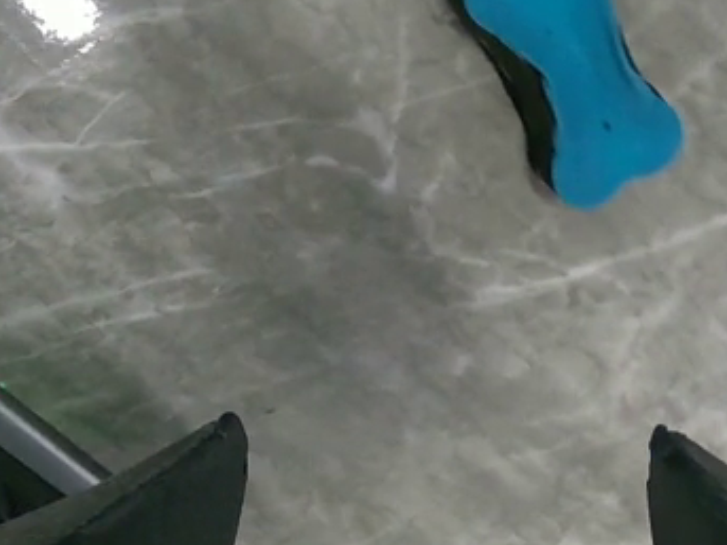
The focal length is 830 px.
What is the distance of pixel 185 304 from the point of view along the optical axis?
0.237 meters

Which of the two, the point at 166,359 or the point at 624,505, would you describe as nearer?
the point at 166,359

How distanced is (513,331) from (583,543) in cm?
10.3

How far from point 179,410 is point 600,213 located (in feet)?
0.452

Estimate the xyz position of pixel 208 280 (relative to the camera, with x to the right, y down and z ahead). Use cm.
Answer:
(-4.2, 0.3, 23.6)

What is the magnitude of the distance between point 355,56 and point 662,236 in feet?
0.355

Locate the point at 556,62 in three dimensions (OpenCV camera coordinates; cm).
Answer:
(4.7, -5.1, 20.2)

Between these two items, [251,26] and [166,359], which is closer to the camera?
[251,26]

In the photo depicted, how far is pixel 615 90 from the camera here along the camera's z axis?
20.7 cm

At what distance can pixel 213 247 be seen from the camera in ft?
0.760

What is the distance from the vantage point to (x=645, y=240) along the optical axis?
24.9 cm

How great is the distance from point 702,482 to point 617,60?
127 millimetres

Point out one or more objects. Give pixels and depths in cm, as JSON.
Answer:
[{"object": "blue bone-shaped eraser", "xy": [571, 49], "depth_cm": 20.1}]

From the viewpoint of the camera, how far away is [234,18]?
208 mm

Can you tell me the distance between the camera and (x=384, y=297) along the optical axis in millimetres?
245

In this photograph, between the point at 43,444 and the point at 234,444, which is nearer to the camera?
the point at 234,444

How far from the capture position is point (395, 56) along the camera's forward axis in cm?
21.6

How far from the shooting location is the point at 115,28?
206mm
